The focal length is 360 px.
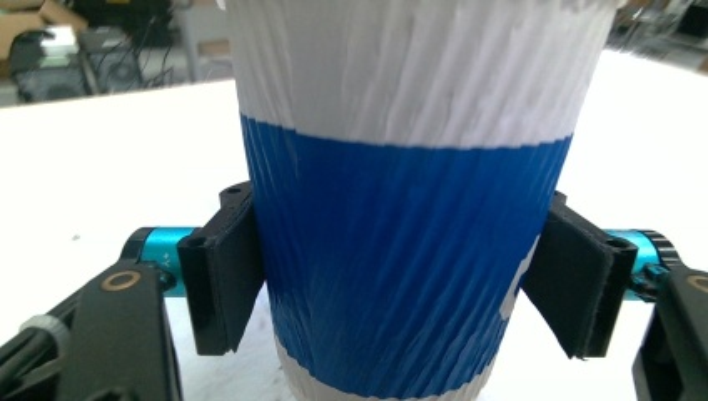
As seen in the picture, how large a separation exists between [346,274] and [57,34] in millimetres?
1599

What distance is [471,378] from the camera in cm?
8.2

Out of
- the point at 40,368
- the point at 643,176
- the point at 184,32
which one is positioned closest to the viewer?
the point at 40,368

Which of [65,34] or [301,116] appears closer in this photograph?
[301,116]

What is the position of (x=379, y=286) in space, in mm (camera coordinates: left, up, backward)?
(-5, -16, -66)

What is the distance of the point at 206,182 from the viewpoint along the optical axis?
0.21 meters

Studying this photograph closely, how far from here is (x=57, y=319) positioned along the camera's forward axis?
0.202ft

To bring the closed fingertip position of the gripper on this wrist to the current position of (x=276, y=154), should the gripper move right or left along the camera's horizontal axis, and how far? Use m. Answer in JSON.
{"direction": "left", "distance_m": 0.023}

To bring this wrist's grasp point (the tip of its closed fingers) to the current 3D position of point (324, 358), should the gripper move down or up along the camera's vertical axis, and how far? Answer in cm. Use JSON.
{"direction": "down", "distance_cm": 2.7}

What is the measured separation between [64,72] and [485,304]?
1.40 m

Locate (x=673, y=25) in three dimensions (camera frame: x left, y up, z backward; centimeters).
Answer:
(-353.9, 192.8, -399.7)

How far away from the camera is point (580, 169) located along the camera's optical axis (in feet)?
0.86

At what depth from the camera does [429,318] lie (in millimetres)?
69

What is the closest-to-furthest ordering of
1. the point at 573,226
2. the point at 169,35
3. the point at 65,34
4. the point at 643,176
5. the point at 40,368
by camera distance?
1. the point at 40,368
2. the point at 573,226
3. the point at 643,176
4. the point at 65,34
5. the point at 169,35

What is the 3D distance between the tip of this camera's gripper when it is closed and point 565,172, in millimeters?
200

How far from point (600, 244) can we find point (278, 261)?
0.213 ft

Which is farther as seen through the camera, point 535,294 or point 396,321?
point 535,294

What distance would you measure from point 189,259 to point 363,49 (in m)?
0.05

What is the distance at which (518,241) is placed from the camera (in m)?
0.07

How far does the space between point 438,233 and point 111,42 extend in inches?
64.93

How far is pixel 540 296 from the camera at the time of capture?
88 mm

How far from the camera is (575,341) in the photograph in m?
0.08

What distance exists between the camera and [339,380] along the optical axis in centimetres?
7.8

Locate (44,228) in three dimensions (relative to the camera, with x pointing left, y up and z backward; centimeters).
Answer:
(14.7, -1.3, -17.1)

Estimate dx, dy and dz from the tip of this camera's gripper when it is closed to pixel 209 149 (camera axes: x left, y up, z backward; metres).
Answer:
(0.105, 0.041, -0.126)

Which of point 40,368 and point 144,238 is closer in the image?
point 40,368

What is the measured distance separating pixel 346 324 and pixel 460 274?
2.4 cm
